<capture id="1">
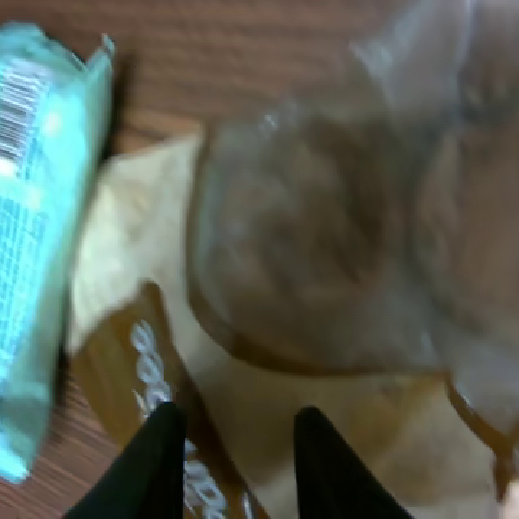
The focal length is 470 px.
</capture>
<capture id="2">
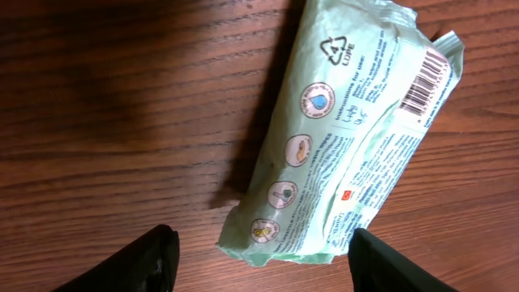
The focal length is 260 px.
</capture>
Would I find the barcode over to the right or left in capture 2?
right
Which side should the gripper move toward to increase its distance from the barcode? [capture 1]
right
